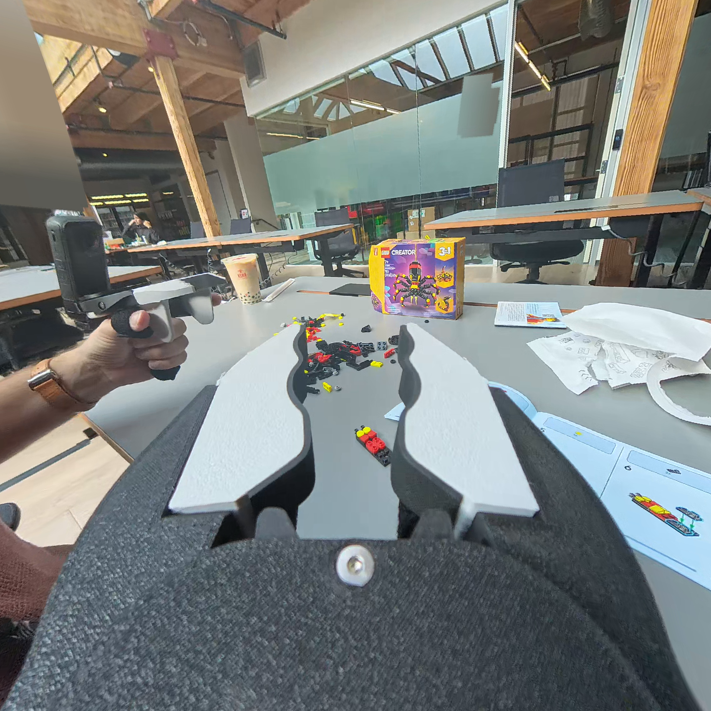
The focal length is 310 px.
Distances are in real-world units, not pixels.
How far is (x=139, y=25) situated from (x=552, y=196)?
15.939 feet

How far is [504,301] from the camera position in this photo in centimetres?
62.6

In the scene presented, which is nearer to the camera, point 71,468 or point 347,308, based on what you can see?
point 347,308

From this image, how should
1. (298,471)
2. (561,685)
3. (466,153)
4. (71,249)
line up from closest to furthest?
(561,685) → (298,471) → (71,249) → (466,153)

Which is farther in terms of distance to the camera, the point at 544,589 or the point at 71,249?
the point at 71,249

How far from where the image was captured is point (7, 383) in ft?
1.08

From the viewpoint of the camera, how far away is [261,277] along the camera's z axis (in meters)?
3.60

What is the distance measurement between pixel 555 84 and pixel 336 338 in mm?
4213

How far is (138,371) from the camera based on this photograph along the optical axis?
0.37 m

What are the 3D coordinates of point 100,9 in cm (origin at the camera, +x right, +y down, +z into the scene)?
(-268.4, -365.1, 320.4)

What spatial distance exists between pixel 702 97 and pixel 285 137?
4738 millimetres

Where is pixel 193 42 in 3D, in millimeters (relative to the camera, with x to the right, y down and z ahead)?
(-2093, -4041, 3932)

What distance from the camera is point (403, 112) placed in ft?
12.14

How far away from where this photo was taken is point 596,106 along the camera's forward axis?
2.99 meters

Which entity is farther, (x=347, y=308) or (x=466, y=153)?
(x=466, y=153)

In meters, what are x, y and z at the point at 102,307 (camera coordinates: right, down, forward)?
(-0.252, -0.048, 0.307)

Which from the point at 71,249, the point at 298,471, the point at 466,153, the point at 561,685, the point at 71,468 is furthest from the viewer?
the point at 466,153

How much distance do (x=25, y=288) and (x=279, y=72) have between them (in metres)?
4.56

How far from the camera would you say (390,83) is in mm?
3644

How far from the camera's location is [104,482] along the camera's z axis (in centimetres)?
134.3

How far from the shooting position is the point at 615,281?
7.082ft

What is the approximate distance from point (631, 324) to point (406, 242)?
1.173 ft

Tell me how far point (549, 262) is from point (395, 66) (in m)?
3.19
